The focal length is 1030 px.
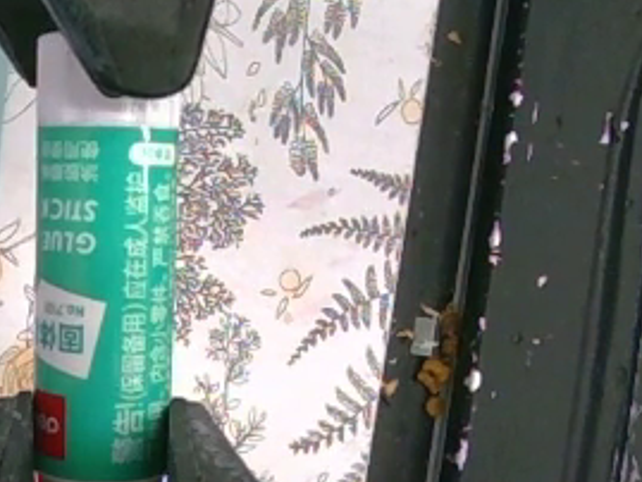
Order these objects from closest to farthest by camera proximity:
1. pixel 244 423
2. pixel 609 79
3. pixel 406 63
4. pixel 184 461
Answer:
pixel 184 461
pixel 244 423
pixel 406 63
pixel 609 79

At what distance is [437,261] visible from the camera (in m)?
0.38

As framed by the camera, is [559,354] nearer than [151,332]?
No

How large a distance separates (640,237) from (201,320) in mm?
164

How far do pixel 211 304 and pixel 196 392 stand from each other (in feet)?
0.10

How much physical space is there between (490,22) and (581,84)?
0.04m

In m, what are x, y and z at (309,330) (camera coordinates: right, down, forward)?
(-0.006, 0.030, 0.351)

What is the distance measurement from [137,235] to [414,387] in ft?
0.83

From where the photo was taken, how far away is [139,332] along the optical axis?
0.435ft

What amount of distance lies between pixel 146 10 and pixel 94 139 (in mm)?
19

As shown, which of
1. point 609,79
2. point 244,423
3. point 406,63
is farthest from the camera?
point 609,79

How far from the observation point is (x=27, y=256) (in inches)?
12.51

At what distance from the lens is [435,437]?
1.230 ft

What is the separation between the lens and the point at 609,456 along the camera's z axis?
0.39 meters

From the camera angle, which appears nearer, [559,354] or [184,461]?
[184,461]

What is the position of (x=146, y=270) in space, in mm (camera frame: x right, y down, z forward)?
(-23, 4, 133)

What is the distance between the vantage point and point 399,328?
371 millimetres

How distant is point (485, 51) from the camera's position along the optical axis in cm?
38.5

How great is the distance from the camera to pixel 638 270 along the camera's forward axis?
15.56 inches

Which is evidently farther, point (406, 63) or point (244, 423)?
point (406, 63)

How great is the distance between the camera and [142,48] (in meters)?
0.12

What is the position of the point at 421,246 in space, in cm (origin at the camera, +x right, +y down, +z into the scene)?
(3.2, 0.3, 37.4)

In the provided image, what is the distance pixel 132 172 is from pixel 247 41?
226 mm
